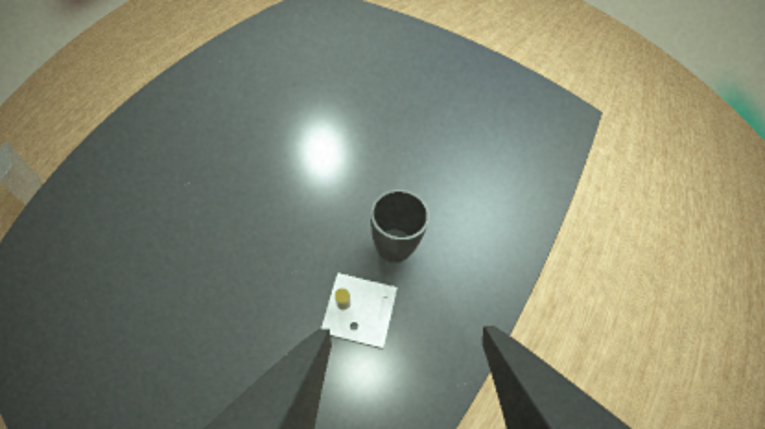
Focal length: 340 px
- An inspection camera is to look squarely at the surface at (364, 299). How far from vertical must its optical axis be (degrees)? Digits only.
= 0
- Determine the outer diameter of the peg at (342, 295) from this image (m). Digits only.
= 0.020
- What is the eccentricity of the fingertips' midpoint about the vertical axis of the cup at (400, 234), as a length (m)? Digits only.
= 0.199
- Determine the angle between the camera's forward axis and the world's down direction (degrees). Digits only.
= 31
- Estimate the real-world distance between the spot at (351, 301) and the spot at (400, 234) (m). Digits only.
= 0.129
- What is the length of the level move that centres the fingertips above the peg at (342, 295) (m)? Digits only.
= 0.116
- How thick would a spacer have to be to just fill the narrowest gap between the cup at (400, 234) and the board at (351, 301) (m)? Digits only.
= 0.037
